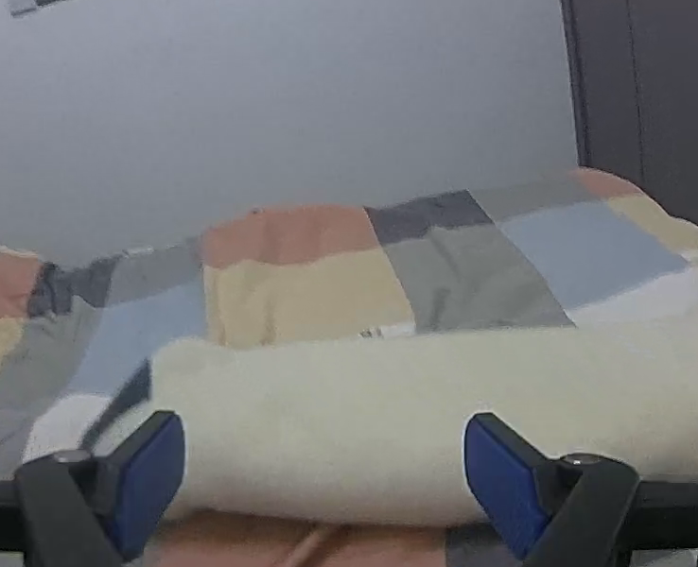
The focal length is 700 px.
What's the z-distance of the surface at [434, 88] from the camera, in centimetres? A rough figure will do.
205 cm
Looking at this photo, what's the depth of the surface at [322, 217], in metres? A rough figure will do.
1.01 m
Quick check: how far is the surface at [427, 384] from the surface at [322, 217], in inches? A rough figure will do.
23 in
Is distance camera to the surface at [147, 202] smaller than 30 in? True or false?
false
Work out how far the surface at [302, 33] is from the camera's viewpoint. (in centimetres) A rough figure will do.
194 cm
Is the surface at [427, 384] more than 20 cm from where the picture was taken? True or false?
true
